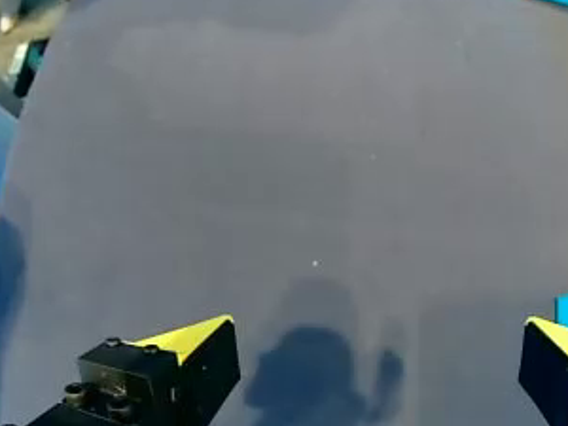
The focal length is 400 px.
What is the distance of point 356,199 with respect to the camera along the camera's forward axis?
14.63 inches

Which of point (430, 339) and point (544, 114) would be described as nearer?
point (430, 339)

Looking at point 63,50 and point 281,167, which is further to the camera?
point 63,50

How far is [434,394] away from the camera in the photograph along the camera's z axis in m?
0.32

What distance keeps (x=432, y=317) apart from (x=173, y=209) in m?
0.27

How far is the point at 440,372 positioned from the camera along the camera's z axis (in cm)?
32.8

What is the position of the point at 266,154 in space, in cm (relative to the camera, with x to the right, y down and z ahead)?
(-1.8, -5.7, 39.0)

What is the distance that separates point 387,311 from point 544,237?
7.12 inches

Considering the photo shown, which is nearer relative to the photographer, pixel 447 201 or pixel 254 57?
pixel 447 201

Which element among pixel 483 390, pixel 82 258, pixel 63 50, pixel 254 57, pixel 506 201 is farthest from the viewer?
pixel 63 50

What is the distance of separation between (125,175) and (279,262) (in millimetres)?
186

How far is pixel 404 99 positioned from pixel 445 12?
14.5 cm

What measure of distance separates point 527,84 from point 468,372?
0.33 m

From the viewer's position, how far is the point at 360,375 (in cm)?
33.5

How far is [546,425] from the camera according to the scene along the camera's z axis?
299 mm

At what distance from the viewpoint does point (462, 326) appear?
0.33m

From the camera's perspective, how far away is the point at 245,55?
418mm

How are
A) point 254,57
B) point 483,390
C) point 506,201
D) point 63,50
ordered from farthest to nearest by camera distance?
point 63,50
point 254,57
point 506,201
point 483,390

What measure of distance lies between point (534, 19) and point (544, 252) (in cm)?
31.3

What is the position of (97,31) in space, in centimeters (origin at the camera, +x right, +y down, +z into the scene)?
(-26.2, -22.7, 45.2)

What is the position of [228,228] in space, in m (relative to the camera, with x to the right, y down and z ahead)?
(-0.053, 0.015, 0.377)

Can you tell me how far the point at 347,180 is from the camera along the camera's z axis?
0.38 metres

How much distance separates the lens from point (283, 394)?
1.110 feet
